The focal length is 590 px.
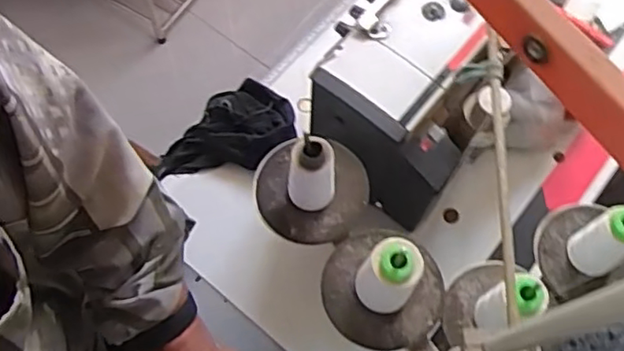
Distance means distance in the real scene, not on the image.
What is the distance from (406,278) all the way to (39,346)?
12.48 inches

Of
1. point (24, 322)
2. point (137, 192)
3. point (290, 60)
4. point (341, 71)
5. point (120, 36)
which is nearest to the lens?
point (24, 322)

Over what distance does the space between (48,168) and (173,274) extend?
18.8 centimetres

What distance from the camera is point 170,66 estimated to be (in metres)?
2.034

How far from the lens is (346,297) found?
62.3 centimetres

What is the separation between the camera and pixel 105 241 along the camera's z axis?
474 millimetres

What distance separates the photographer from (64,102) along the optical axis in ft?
1.253

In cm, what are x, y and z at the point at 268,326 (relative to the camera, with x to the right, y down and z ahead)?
(-6.3, 21.8, 85.7)

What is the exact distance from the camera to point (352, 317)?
0.616 m

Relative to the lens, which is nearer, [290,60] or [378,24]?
[378,24]

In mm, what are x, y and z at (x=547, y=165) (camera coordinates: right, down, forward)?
(370, -15, 929)

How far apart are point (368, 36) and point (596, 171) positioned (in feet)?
1.487

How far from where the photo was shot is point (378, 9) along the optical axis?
2.421ft

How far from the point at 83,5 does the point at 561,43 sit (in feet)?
7.031

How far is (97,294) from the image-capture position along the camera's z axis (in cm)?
51.4

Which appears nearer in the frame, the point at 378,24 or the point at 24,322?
the point at 24,322

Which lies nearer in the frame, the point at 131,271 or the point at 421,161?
the point at 131,271

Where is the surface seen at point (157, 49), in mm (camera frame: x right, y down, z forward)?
(-525, -426, 2010)

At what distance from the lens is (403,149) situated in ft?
2.355

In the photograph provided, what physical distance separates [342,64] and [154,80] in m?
1.449

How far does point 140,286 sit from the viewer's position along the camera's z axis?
0.506 m

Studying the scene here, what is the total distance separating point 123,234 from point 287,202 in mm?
224

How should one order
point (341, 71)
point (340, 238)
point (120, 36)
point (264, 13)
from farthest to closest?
point (264, 13), point (120, 36), point (341, 71), point (340, 238)
